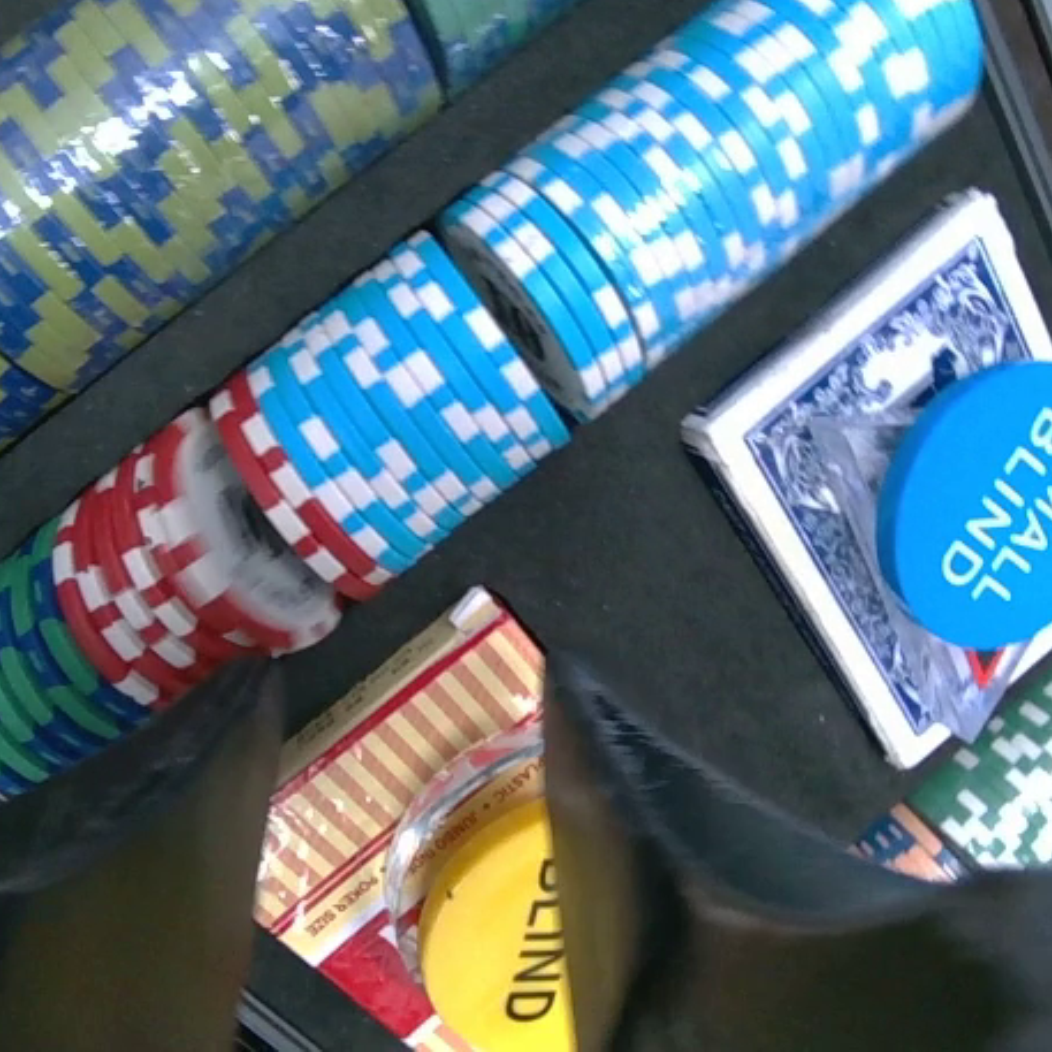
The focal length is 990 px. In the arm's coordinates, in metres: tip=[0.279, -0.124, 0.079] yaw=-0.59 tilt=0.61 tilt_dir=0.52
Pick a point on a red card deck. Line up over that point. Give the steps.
Red card deck: at (390, 742)
Where the gripper would land: (384, 637)
Error right in the picture ≈ -0.001 m
Error up in the picture ≈ -0.015 m
Picture right, in the arm's axes = (cos(yaw), sin(yaw)) = (cos(-0.59), sin(-0.59)) = (0.831, -0.556)
Picture up, in the arm's axes = (-sin(yaw), cos(yaw)) = (0.556, 0.831)
Move = error right × picture right + error up × picture up = -0.001 × (0.831, -0.556) + (-0.015) × (0.556, 0.831) = (-0.009, -0.012) m
Goal = tip + move = (0.279, -0.124) + (-0.009, -0.012) = (0.270, -0.136) m
Length of the move = √((-0.009)² + (-0.012)²) = 0.015 m
Lined up already (within 0.02 m)? 0.015 < 0.02, so yes
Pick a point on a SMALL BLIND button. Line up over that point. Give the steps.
SMALL BLIND button: at (1004, 502)
Where the gripper would land: (384, 637)
Error right in the picture ≈ 0.099 m
Error up in the picture ≈ 0.022 m
Picture right, in the arm's axes = (cos(yaw), sin(yaw)) = (cos(-0.59), sin(-0.59)) = (0.831, -0.556)
Picture up, in the arm's axes = (-sin(yaw), cos(yaw)) = (0.556, 0.831)
Move = error right × picture right + error up × picture up = 0.099 × (0.831, -0.556) + 0.022 × (0.556, 0.831) = (0.095, -0.037) m
Goal = tip + move = (0.279, -0.124) + (0.095, -0.037) = (0.374, -0.161) m
Length of the move = √(0.095² + (-0.037)²) = 0.102 m
Lined up already (within 0.02 m)? 0.102 ≥ 0.02, so no
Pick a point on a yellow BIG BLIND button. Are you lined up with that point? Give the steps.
Yellow BIG BLIND button: at (493, 926)
Where the gripper would land: (384, 637)
Error right in the picture ≈ 0.011 m
Error up in the picture ≈ -0.042 m
Picture right, in the arm's axes = (cos(yaw), sin(yaw)) = (cos(-0.59), sin(-0.59)) = (0.831, -0.556)
Picture up, in the arm's axes = (-sin(yaw), cos(yaw)) = (0.556, 0.831)
Move = error right × picture right + error up × picture up = 0.011 × (0.831, -0.556) + (-0.042) × (0.556, 0.831) = (-0.014, -0.041) m
Goal = tip + move = (0.279, -0.124) + (-0.014, -0.041) = (0.265, -0.165) m
Length of the move = √((-0.014)² + (-0.041)²) = 0.043 m
Lined up (within 0.02 m)? 0.043 ≥ 0.02, so no
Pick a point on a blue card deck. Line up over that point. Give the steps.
Blue card deck: at (827, 443)
Where the gripper would land: (384, 637)
Error right in the picture ≈ 0.072 m
Error up in the picture ≈ 0.030 m
Picture right, in the arm's axes = (cos(yaw), sin(yaw)) = (cos(-0.59), sin(-0.59)) = (0.831, -0.556)
Picture up, in the arm's axes = (-sin(yaw), cos(yaw)) = (0.556, 0.831)
Move = error right × picture right + error up × picture up = 0.072 × (0.831, -0.556) + 0.030 × (0.556, 0.831) = (0.077, -0.015) m
Goal = tip + move = (0.279, -0.124) + (0.077, -0.015) = (0.356, -0.139) m
Length of the move = √(0.077² + (-0.015)²) = 0.078 m
Lined up already (within 0.02 m)? 0.078 ≥ 0.02, so no
